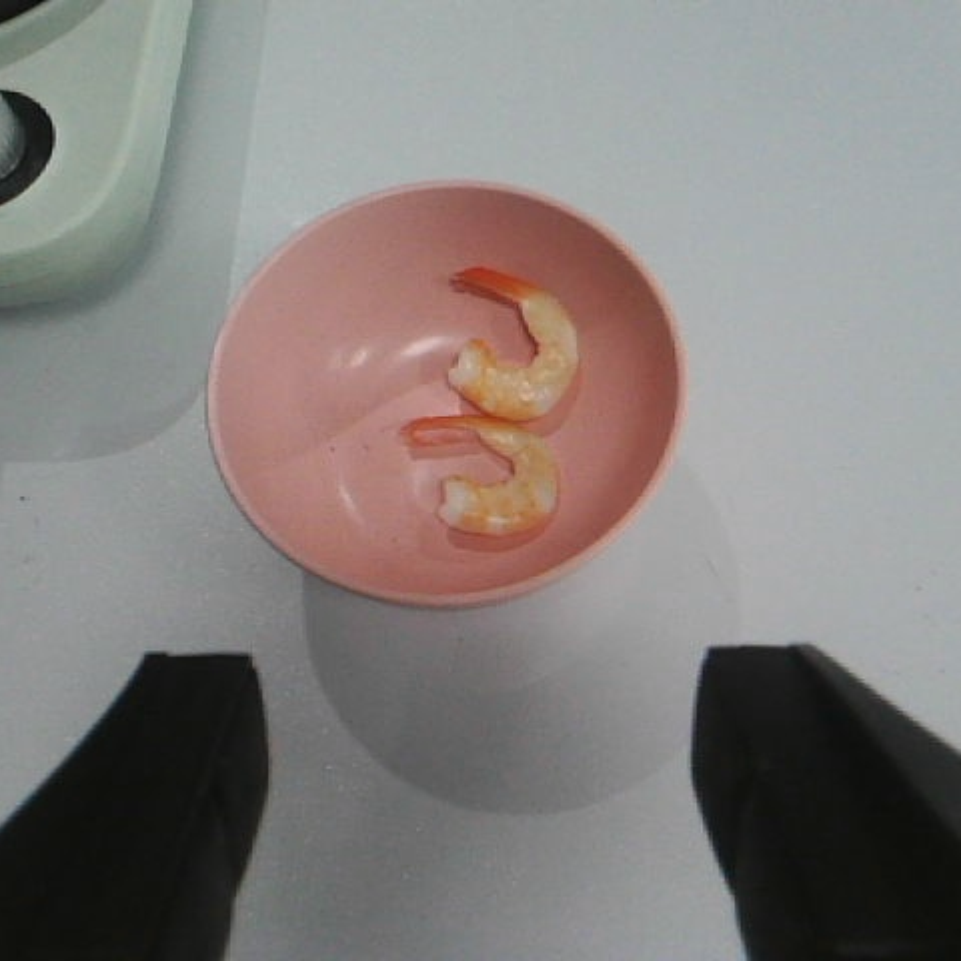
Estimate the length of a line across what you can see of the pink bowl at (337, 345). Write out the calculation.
Physical size ~ 13.3 cm
Opposite edges: (284, 554), (605, 233)
Size in pixels = sqrt((605 - 284)**2 + (554 - 233)**2) = 454 px
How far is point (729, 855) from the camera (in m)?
0.10
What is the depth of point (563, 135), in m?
0.39
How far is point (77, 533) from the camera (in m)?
0.33
